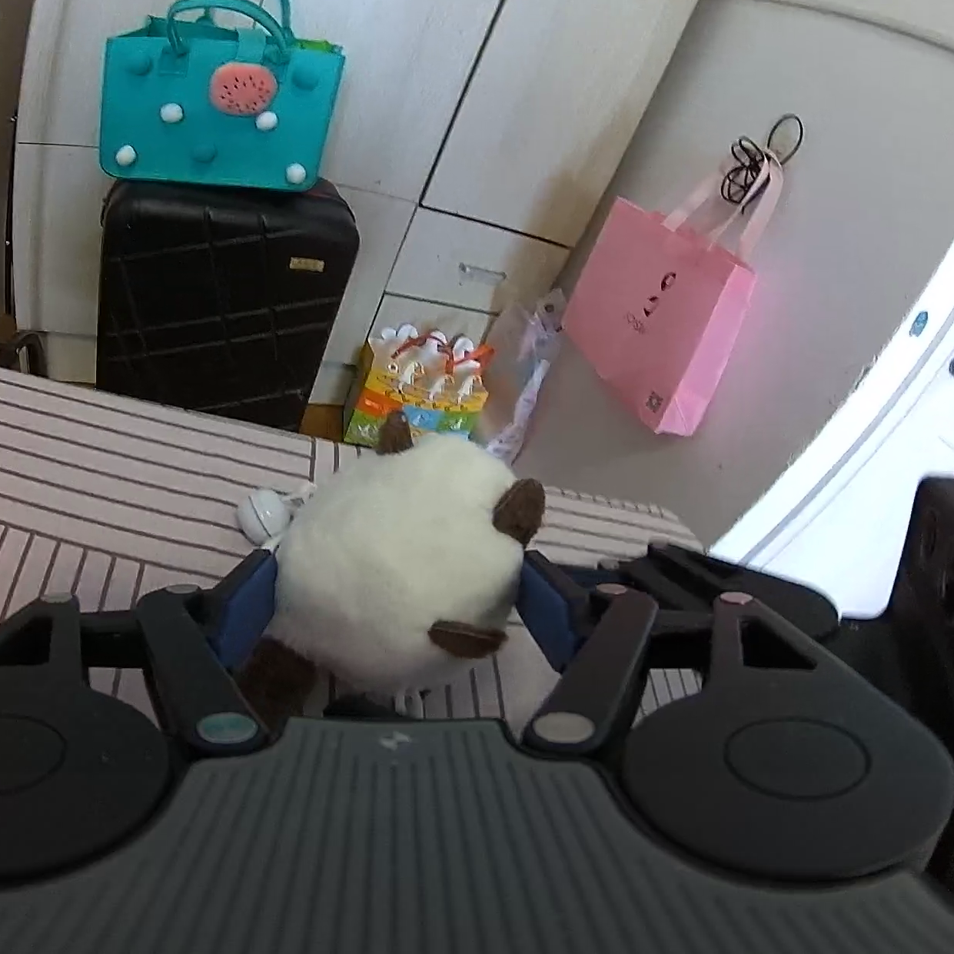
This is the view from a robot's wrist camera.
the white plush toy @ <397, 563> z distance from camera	13.9 centimeters
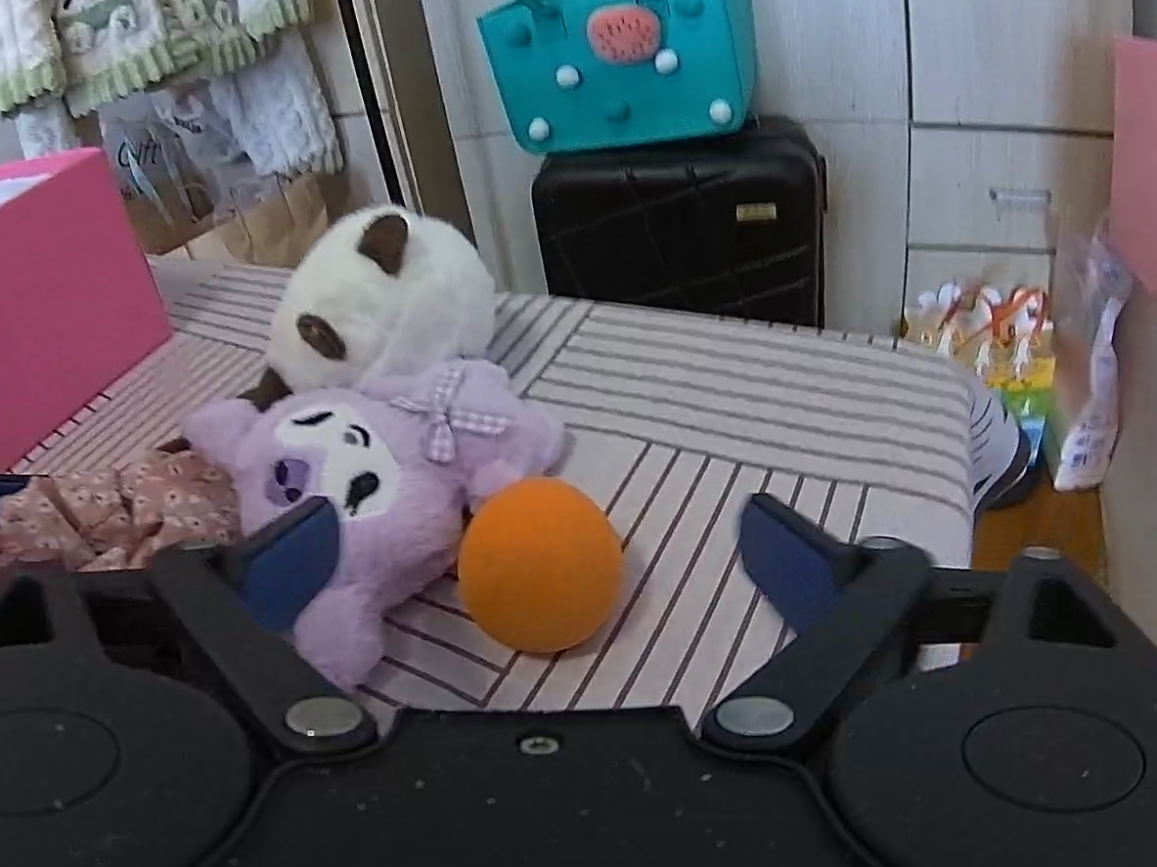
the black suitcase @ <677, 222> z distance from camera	83.6 centimeters
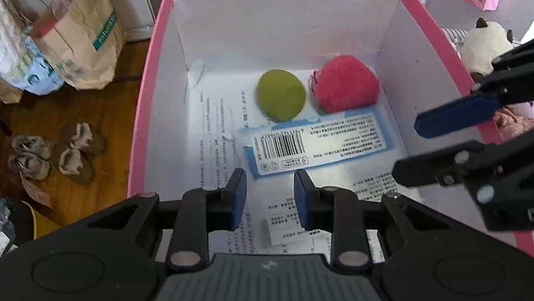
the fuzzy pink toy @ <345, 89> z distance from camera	24.5 centimeters
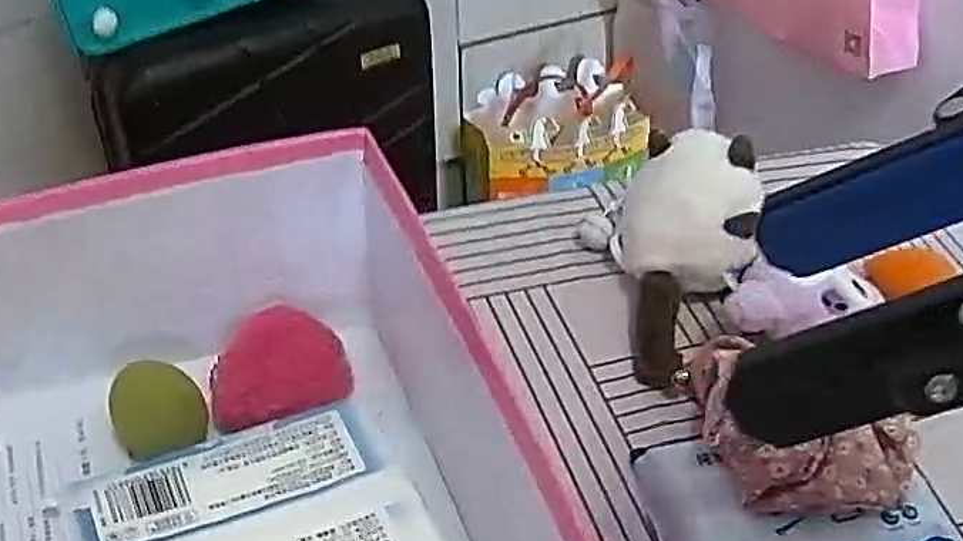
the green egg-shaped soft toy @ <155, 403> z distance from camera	44.0 centimeters
